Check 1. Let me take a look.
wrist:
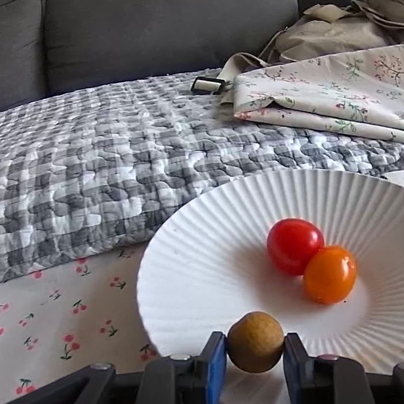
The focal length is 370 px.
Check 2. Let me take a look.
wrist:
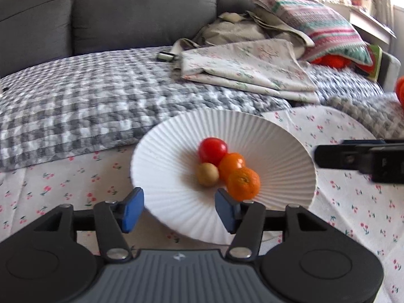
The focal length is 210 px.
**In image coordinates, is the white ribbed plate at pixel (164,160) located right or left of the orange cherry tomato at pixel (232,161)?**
left

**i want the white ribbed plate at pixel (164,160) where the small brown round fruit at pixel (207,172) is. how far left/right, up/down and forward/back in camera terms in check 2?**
right: 5.0 cm, down: 1.3 cm, back: 2.3 cm

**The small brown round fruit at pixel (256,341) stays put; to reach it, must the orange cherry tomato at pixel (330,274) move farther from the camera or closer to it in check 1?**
closer

